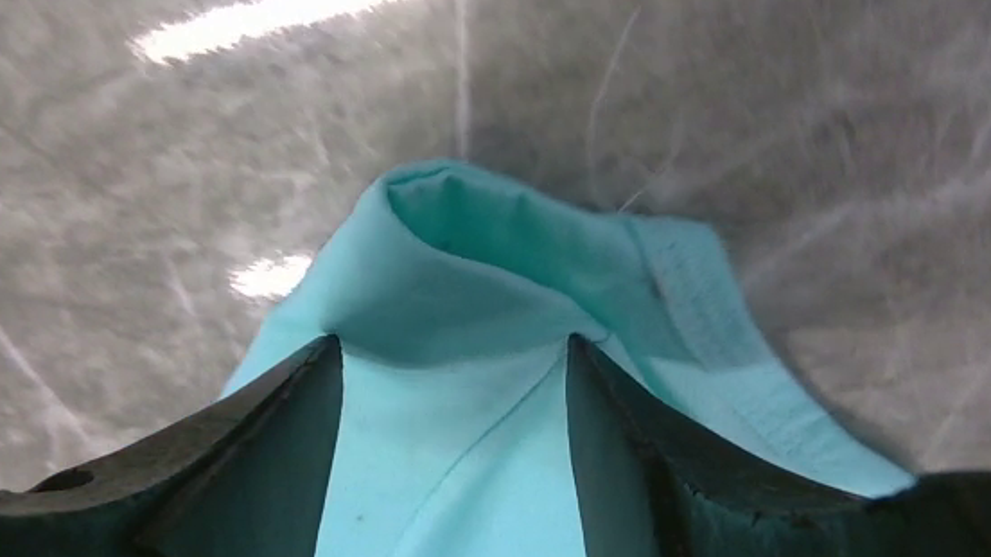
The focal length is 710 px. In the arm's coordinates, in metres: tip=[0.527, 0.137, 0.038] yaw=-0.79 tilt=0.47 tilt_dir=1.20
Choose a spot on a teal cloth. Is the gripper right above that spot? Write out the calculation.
Teal cloth: at (455, 284)
Spot straight below the gripper: (457, 340)
Offset right in the image ≈ 0.001 m
Offset up in the image ≈ 0.015 m
Image right, in the arm's axes = (cos(yaw), sin(yaw)) = (cos(-0.79), sin(-0.79)) = (0.704, -0.710)
Image up, in the arm's axes = (-sin(yaw), cos(yaw)) = (0.710, 0.704)
Move = offset right × image right + offset up × image up = 0.001 × (0.704, -0.710) + 0.015 × (0.710, 0.704) = (0.011, 0.010) m
Target = tip + move = (0.527, 0.137) + (0.011, 0.010) = (0.538, 0.147) m
Distance to move = √(0.011² + 0.010²) = 0.015 m
Lined up (within 0.02 m)? 0.015 < 0.02, so yes
